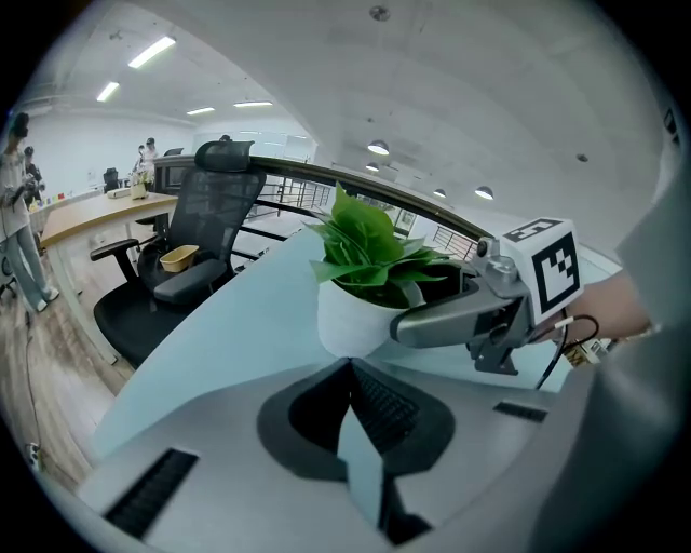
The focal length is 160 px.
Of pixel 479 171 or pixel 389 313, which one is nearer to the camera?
pixel 389 313

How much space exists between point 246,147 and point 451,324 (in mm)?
927

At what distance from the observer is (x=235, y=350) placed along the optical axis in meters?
0.146

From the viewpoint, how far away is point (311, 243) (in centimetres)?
49.4

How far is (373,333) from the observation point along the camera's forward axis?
0.143 meters

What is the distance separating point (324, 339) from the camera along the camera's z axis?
7.12 inches

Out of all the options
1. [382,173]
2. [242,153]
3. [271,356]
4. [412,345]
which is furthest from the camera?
[382,173]

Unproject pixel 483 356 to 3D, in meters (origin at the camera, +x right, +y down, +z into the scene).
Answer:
(0.144, 0.083, 0.130)

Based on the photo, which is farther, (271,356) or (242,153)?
(242,153)

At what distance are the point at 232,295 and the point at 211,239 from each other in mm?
615

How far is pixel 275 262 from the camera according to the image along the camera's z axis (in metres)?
0.327

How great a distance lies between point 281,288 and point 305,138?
580.8cm

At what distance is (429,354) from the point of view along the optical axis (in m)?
0.223

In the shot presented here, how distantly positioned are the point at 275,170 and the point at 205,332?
84.3 cm

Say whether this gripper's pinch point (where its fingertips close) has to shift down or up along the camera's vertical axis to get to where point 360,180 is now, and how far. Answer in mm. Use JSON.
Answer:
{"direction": "up", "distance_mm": 515}

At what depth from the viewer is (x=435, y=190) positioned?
19.615 ft

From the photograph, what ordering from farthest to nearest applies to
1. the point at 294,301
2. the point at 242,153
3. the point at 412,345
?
the point at 242,153 > the point at 294,301 > the point at 412,345

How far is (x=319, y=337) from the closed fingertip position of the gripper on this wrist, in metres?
0.098

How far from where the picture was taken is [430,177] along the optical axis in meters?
5.585

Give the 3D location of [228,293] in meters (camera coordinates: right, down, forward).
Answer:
(-0.173, 0.023, 0.210)

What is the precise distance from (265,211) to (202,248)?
125.47 inches

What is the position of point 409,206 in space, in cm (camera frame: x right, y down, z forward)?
(32.1, -35.4, 74.5)

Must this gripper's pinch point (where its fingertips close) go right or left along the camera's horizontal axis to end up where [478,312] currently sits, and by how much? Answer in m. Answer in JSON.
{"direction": "right", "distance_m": 0.088}

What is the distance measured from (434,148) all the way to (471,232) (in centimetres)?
524.7

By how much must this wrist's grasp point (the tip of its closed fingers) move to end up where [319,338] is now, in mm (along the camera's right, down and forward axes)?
(-41, 23, 86)

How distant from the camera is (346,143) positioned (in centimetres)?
526.5

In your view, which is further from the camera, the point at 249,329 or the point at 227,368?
the point at 249,329
